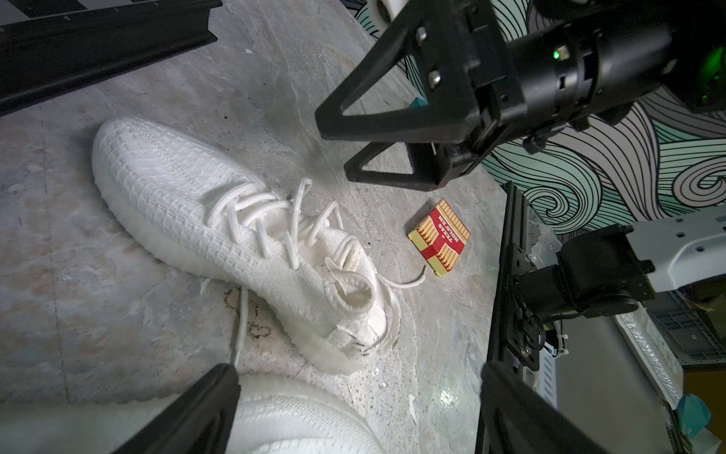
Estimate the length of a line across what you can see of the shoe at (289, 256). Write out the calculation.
Real size ~ 23.1 cm
Opposite edges: (101, 127), (397, 331)
Size in the image = sqrt((397 - 101)**2 + (331 - 127)**2) = 359 px
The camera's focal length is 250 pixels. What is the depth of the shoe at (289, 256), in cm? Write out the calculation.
Distance = focal length * real size / size in the image = 250 * 23.1 / 359 = 16.1 cm
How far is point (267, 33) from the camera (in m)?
0.344
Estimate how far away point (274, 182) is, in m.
0.253
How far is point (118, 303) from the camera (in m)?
0.156
